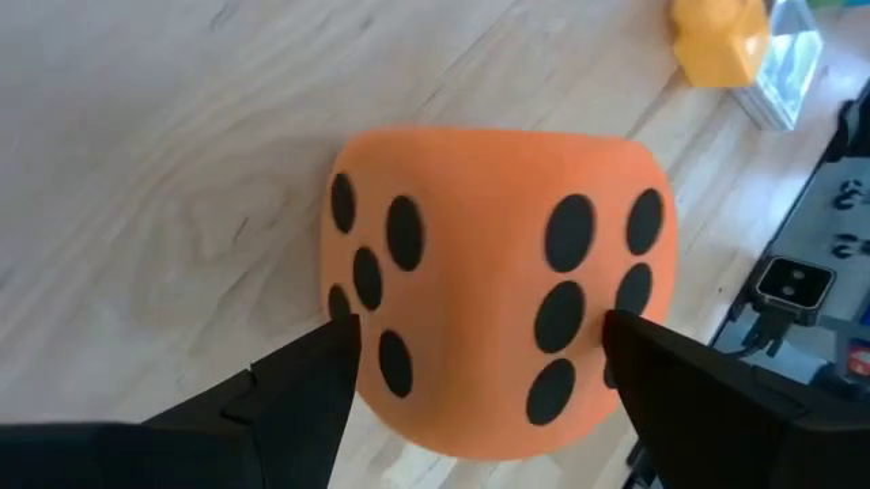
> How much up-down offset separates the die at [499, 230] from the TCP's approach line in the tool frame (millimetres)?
Target offset 31 mm up.
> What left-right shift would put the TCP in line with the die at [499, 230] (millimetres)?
Probably 1 mm to the right.
